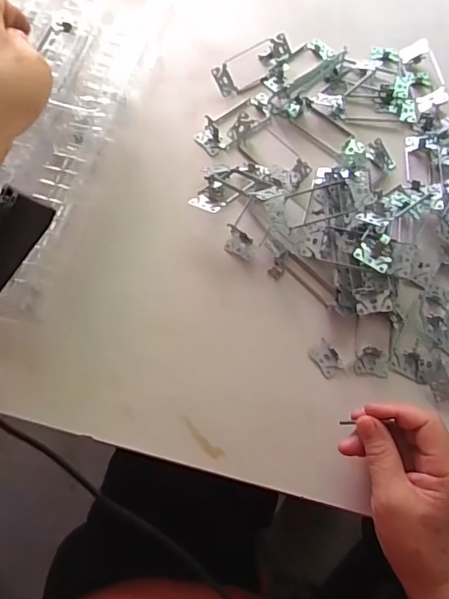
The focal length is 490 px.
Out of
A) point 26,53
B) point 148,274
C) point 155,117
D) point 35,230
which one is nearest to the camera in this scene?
point 26,53

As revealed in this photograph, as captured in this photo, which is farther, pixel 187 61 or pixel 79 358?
pixel 187 61

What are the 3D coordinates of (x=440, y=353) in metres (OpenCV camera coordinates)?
(0.208, 0.052, 0.463)

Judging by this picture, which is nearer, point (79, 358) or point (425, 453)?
point (425, 453)

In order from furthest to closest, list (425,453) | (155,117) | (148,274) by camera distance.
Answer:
(155,117) → (148,274) → (425,453)

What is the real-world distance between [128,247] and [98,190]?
0.207ft

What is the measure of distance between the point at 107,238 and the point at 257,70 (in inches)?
11.18

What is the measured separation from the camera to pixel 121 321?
475 mm

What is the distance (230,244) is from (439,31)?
0.44 metres

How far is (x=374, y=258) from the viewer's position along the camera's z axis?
453 millimetres

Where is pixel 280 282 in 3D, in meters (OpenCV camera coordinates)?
(0.057, -0.017, 0.492)

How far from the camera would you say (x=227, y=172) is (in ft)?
1.72

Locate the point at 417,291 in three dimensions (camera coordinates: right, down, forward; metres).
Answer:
(0.195, -0.008, 0.485)

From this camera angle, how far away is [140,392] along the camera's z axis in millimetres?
461

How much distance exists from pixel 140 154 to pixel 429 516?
431 millimetres

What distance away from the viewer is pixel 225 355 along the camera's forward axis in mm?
484

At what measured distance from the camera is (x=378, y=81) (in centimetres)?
59.3

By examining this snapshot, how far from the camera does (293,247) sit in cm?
50.1

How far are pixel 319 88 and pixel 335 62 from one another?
0.03 meters

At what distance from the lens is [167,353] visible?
1.571ft

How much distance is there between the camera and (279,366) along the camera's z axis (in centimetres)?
47.5

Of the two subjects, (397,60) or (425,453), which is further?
(397,60)

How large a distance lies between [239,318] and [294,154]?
7.34 inches
